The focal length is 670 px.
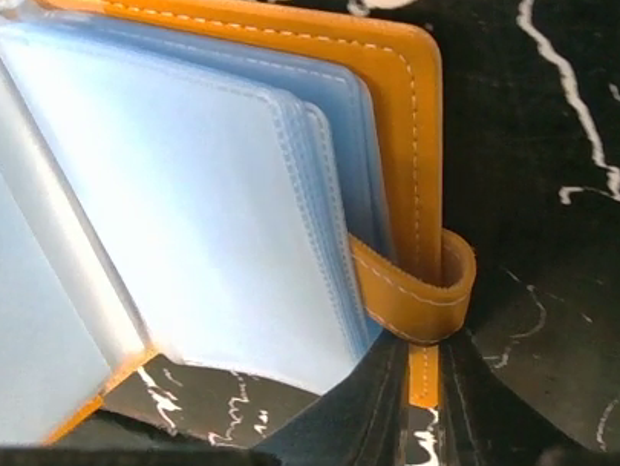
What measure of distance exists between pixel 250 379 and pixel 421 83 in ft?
0.421

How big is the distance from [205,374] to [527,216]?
130mm

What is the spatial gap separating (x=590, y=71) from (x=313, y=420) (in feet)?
0.204

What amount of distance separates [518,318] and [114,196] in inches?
3.36

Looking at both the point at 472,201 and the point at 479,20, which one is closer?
the point at 479,20

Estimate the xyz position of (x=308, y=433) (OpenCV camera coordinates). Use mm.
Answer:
(0, 25, 85)

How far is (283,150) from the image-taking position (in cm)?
10.5

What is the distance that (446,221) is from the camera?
0.122m

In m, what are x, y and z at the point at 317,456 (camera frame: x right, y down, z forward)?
(0.001, 0.025, 0.076)

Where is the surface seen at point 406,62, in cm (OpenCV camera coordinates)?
(1.4, -2.5, 9.7)

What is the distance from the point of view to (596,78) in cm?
9.0

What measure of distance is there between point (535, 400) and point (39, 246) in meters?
0.115

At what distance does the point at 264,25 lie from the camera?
0.344 feet

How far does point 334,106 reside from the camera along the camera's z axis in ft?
0.334

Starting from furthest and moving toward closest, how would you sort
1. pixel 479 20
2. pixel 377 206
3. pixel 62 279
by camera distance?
pixel 62 279, pixel 377 206, pixel 479 20

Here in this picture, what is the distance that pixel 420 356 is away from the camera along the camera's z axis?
135mm

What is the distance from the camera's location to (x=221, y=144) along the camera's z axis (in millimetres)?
113

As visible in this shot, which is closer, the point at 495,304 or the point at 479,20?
the point at 479,20

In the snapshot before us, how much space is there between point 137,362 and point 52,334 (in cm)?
2.7

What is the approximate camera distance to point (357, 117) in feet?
0.335

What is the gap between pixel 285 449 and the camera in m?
0.080

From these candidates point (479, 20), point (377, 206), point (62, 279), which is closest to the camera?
point (479, 20)

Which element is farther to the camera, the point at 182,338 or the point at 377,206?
the point at 182,338
